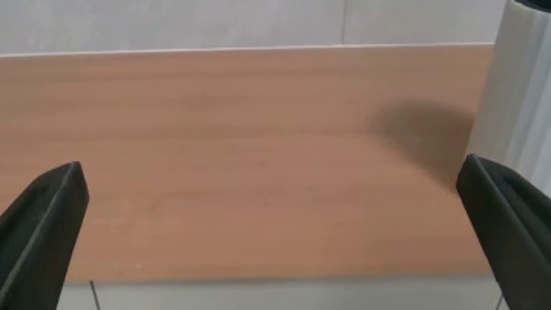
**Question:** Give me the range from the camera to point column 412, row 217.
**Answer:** approx. 50.0 cm

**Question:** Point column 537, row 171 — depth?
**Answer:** approx. 46.0 cm

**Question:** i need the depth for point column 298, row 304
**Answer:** approx. 47.7 cm

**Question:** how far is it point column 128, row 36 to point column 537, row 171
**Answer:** approx. 73.1 cm

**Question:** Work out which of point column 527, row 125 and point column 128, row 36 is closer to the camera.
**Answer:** point column 527, row 125

